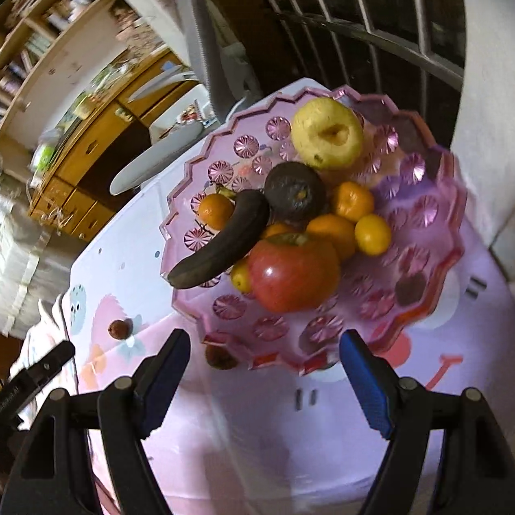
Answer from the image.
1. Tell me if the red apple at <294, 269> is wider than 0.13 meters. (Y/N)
N
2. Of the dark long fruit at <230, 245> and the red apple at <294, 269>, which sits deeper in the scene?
dark long fruit
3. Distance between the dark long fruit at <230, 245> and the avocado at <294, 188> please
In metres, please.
0.070
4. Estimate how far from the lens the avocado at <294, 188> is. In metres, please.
0.197
